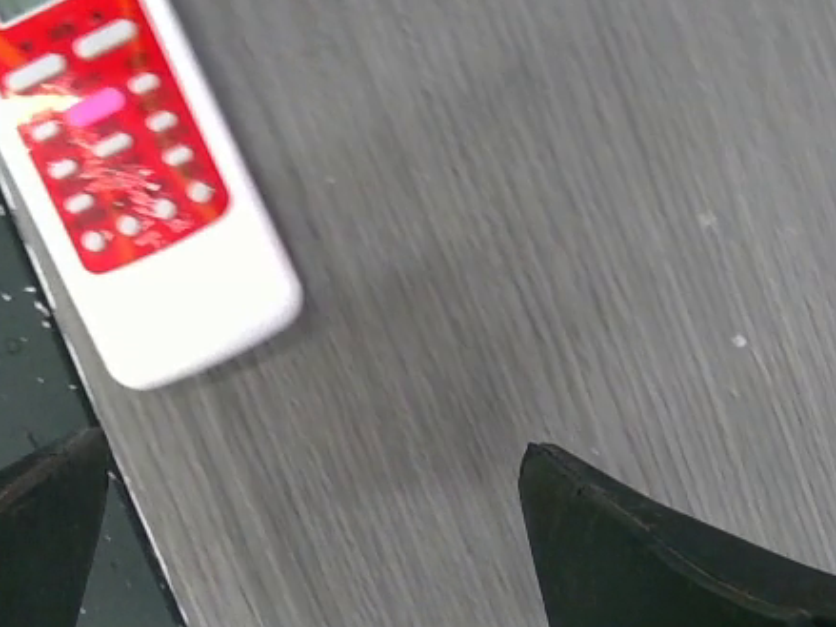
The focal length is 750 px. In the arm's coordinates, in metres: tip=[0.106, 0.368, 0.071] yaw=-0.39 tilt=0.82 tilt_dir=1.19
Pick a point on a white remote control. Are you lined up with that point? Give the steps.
White remote control: pixel (52, 14)
Where the gripper would land, going straight down: (316, 416)
Error right in the image ~ -0.063 m
Error up in the image ~ 0.098 m
Image right, in the arm's axes = (cos(yaw), sin(yaw)) = (cos(-0.39), sin(-0.39)) = (0.925, -0.380)
Image up, in the arm's axes = (-sin(yaw), cos(yaw)) = (0.380, 0.925)
Move = error right * image right + error up * image up = -0.063 * (0.925, -0.380) + 0.098 * (0.380, 0.925) = (-0.021, 0.115) m
Target = tip + move = (0.106, 0.368) + (-0.021, 0.115) = (0.085, 0.483) m
Length of the move = sqrt((-0.021)**2 + 0.115**2) = 0.117 m
Lined up (within 0.02 m)? 0.117 >= 0.02, so no
